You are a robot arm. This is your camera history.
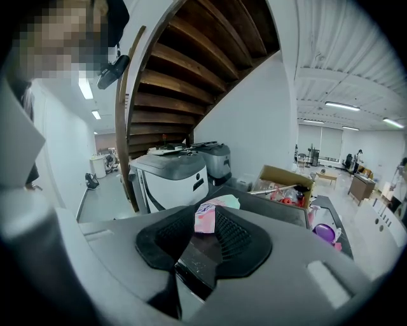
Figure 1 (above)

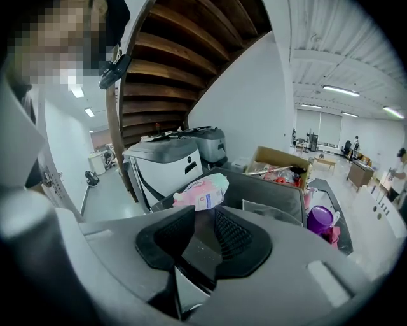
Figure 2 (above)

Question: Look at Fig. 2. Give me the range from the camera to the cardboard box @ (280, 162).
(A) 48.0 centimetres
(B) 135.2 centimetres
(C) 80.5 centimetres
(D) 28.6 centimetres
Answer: C

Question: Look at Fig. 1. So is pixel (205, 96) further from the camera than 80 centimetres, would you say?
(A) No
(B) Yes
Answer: B

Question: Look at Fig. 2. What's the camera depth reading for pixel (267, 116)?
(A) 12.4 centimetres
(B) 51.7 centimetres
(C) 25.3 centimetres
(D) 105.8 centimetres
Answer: D

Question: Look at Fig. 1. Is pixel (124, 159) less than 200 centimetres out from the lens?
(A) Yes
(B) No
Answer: A

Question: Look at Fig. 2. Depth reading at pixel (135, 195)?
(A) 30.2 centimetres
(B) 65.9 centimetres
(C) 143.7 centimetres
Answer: C

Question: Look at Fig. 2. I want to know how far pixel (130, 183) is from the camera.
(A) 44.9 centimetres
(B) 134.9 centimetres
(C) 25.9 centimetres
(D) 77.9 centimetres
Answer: B

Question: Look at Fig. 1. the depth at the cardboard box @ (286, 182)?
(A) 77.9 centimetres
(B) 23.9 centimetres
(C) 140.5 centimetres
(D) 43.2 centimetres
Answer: A

